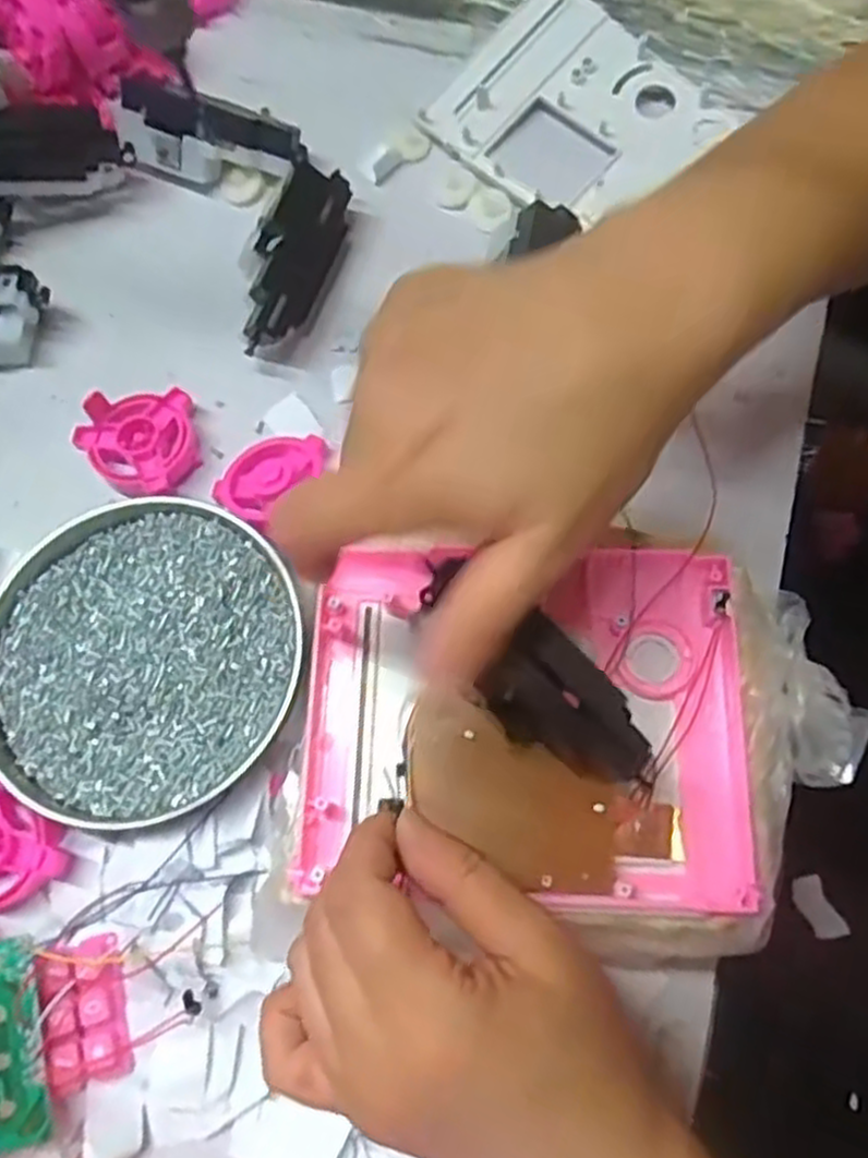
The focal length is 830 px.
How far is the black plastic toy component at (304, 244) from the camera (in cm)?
41.1
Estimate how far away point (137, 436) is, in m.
0.374
